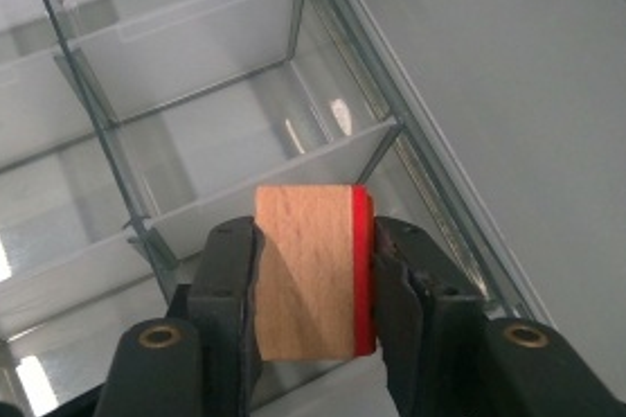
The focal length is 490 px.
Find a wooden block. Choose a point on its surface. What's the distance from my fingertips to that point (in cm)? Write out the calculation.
Where the fingertips would meet: at (310, 253), depth ≈ 11.2 cm
Wooden block: at (314, 219), depth ≈ 8.6 cm
Ahead = object depth − fingertip depth = 8.6 − 11.2 = -2.6 cm
Right of the fingertips ≈ -0.1 cm
Down from the fingertips ≈ -0.7 cm
Distance = √(ahead² + right² + down²) = √((-2.6)² + (-0.1)² + (-0.7)²) = 2.7 cm
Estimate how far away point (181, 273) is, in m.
0.139
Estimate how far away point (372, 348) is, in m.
0.087
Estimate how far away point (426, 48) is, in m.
0.155
